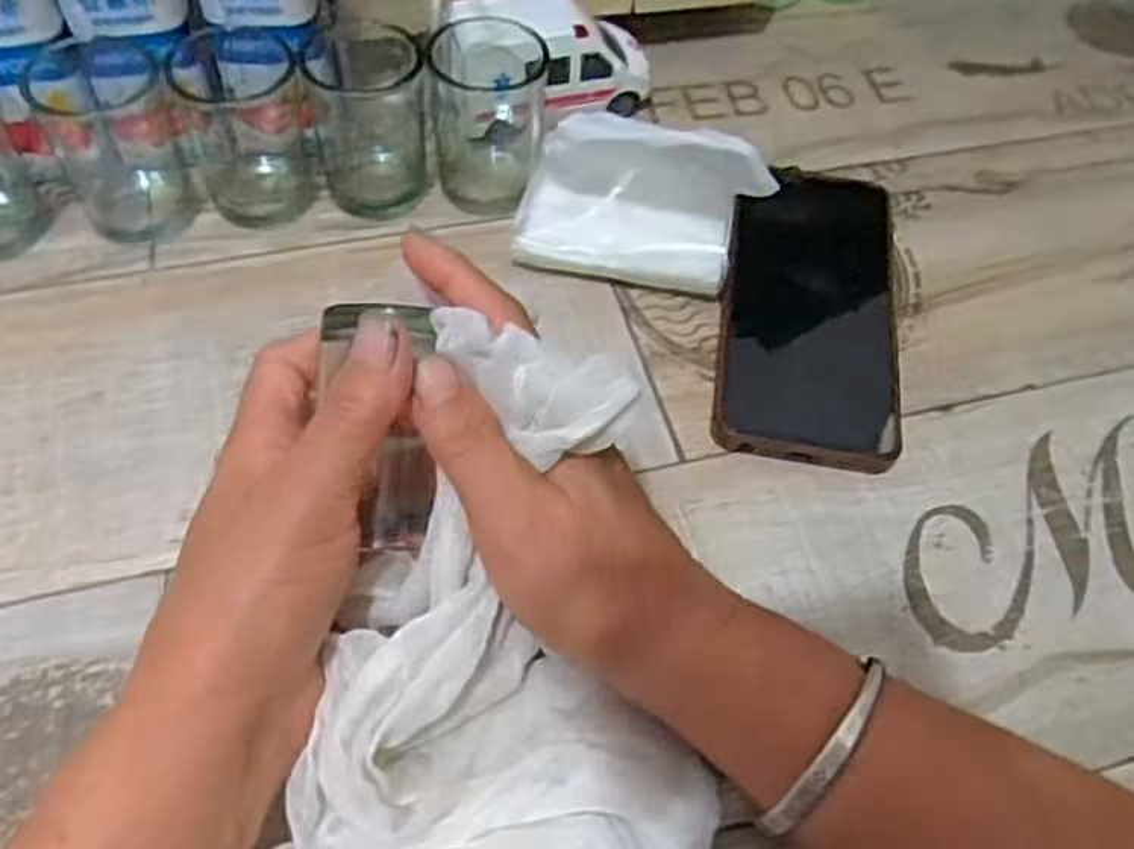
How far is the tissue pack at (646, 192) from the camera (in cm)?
41.0
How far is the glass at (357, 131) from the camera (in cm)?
42.8
